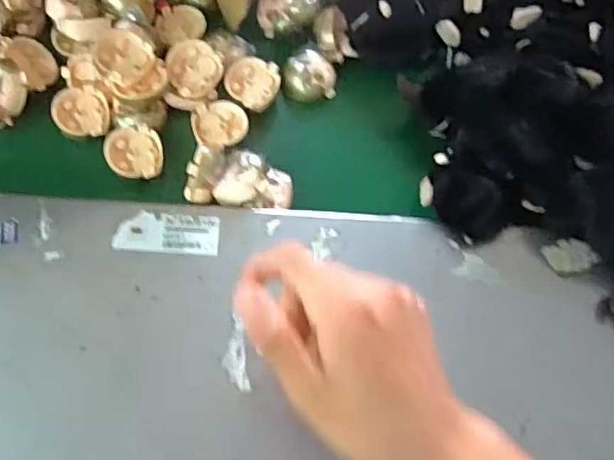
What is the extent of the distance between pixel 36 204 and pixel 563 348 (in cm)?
40.9

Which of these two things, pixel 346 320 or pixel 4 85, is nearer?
pixel 346 320

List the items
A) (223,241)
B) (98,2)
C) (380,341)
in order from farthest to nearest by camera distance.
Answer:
(98,2)
(223,241)
(380,341)

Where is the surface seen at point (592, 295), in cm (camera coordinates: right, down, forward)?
(20.9, 4.7, 44.7)

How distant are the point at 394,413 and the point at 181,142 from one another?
0.300 meters

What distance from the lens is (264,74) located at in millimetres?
509

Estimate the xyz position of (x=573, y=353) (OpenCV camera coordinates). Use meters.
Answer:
(0.190, 0.089, 0.437)

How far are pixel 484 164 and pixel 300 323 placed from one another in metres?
0.235

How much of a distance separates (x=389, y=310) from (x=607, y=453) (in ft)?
0.758

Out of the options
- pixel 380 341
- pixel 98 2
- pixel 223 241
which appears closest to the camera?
pixel 380 341

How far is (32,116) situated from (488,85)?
0.384 meters

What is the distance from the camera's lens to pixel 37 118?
18.24 inches

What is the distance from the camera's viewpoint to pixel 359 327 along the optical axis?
0.891 feet

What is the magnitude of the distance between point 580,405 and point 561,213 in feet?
0.451

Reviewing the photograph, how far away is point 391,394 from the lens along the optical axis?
10.72 inches

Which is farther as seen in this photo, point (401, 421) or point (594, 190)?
point (594, 190)

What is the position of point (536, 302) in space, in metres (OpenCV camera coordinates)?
(0.165, 0.052, 0.438)

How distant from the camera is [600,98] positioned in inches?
17.27

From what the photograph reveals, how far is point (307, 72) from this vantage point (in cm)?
51.1

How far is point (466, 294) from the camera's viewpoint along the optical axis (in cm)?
43.0

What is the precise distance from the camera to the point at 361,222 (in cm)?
44.7

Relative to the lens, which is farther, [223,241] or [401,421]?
[223,241]

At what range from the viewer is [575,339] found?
44.0cm
